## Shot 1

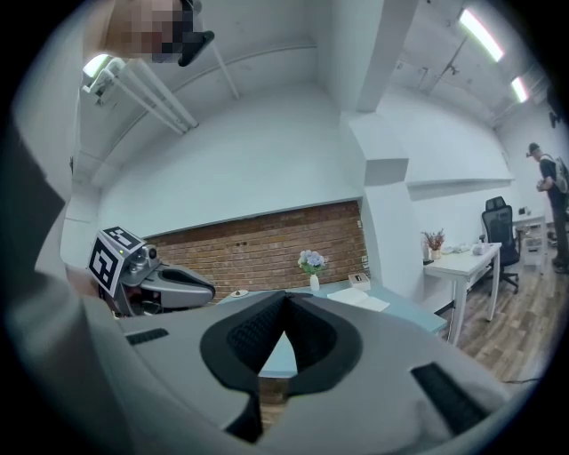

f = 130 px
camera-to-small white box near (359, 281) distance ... 795 mm
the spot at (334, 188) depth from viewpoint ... 998 mm
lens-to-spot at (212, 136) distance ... 1217 mm
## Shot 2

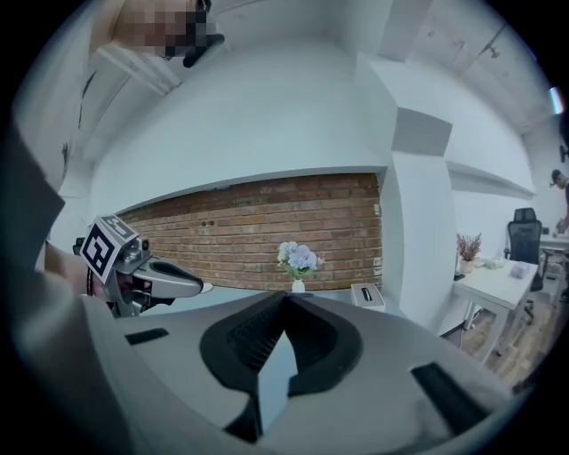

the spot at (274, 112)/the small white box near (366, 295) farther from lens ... The spot at (274, 112)
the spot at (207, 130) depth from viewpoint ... 683 mm
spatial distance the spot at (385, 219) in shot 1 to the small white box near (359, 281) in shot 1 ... 491 mm
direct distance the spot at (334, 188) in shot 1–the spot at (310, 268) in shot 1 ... 638 mm
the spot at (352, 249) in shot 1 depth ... 1060 mm
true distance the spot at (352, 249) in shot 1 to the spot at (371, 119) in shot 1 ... 1105 mm
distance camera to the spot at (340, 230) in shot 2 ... 714 mm
